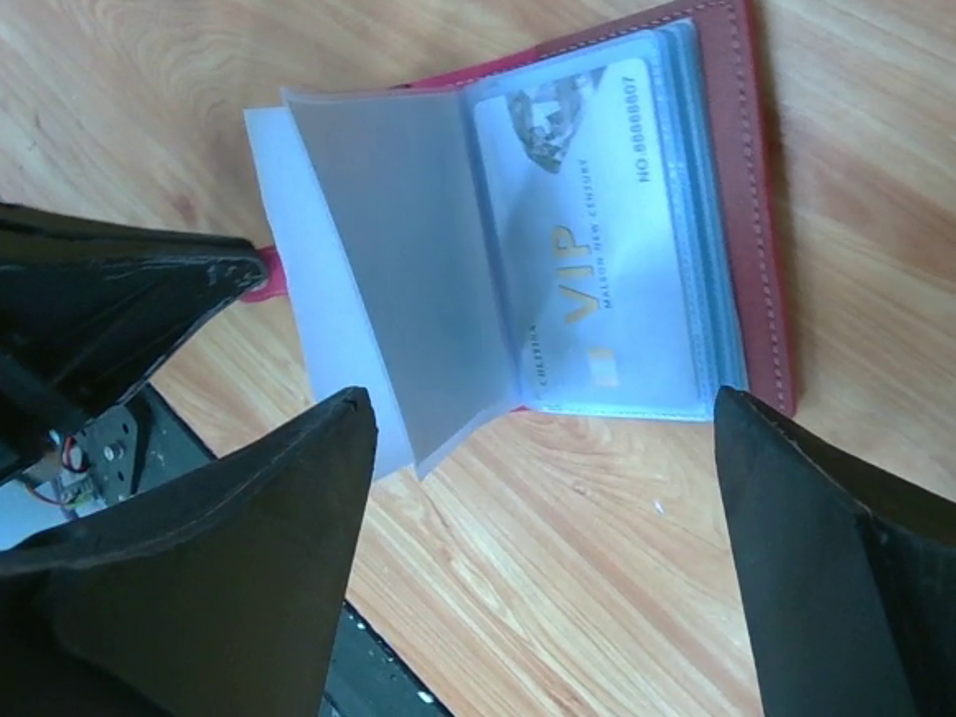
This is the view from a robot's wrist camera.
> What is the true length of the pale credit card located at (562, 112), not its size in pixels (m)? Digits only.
0.092
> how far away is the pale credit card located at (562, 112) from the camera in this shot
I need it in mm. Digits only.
177
